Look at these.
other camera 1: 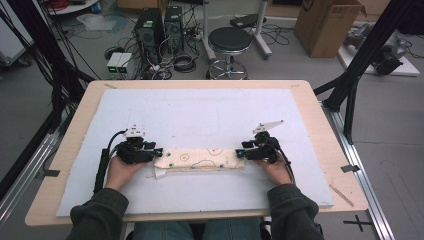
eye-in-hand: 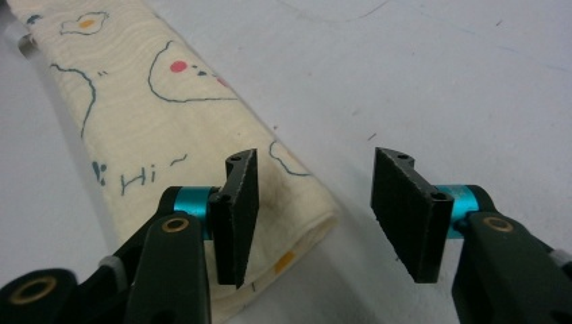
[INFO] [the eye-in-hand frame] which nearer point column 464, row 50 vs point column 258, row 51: Point column 464, row 50.
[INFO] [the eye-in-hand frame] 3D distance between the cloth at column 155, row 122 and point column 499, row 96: 14.7 centimetres.
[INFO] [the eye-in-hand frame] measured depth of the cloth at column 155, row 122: 12.9 centimetres.
